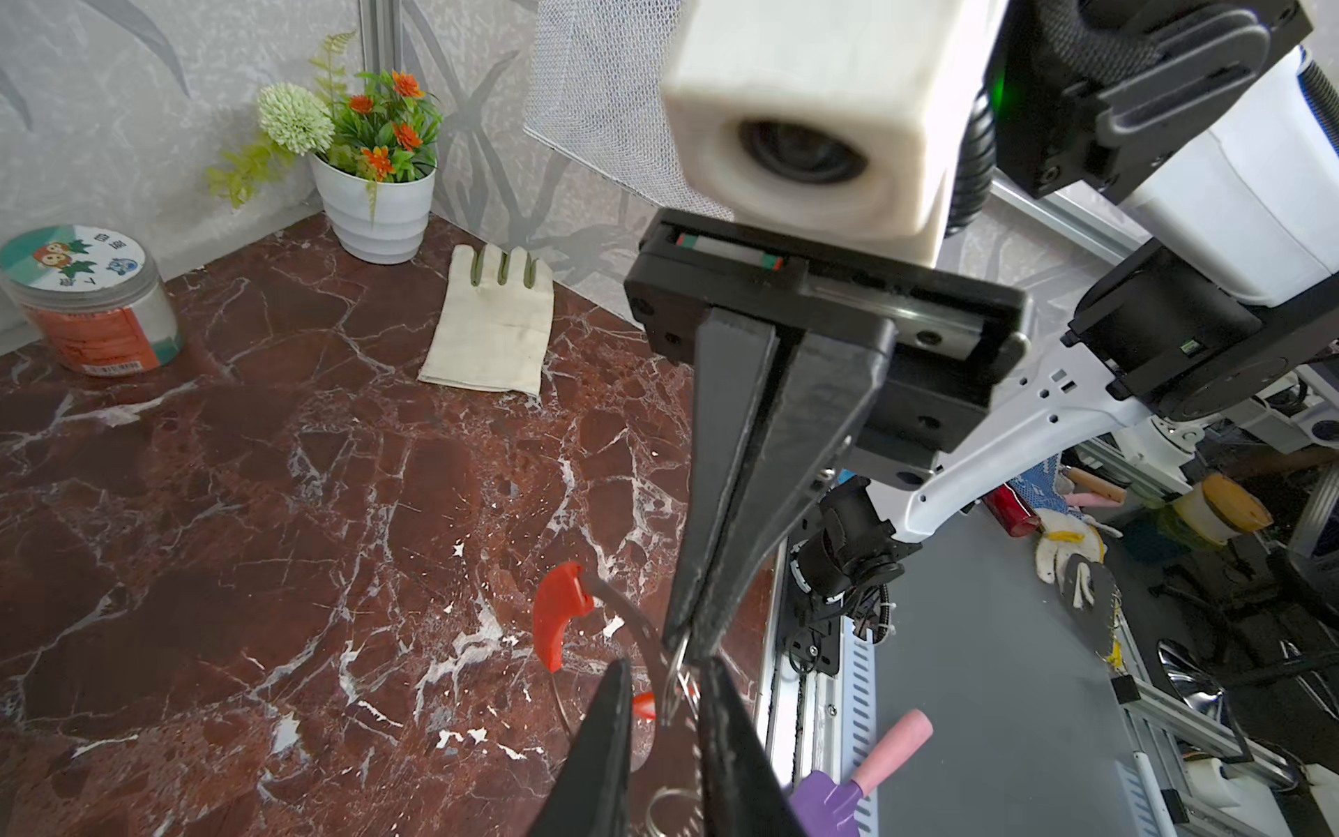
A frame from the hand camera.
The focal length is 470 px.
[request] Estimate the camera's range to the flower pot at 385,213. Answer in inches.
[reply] 21.1
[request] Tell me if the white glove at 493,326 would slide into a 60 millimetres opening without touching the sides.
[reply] No.
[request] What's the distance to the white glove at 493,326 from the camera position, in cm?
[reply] 59.6
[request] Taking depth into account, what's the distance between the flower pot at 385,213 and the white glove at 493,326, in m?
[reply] 0.161
